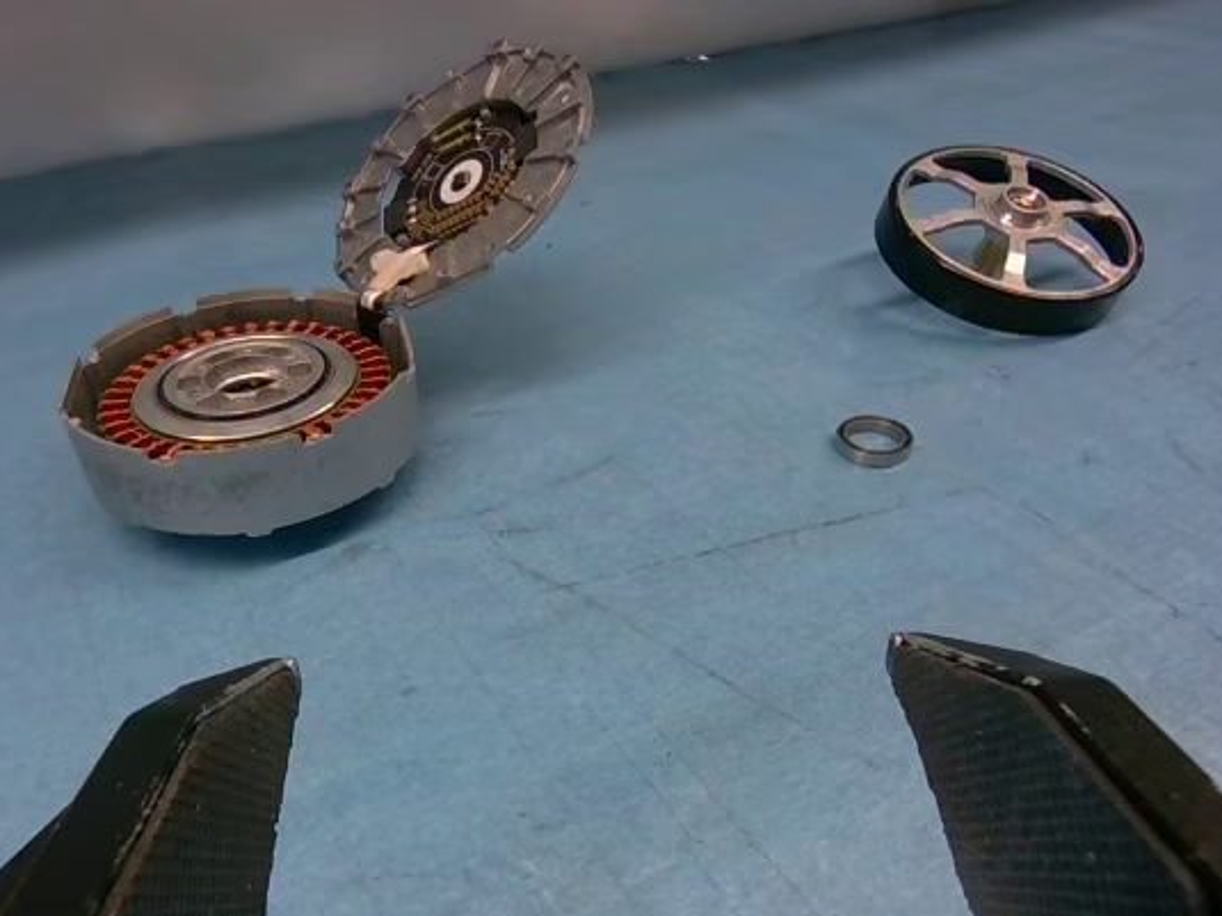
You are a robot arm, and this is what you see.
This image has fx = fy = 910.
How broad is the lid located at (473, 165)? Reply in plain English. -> The width across the lid located at (473, 165) works out to 0.097m.
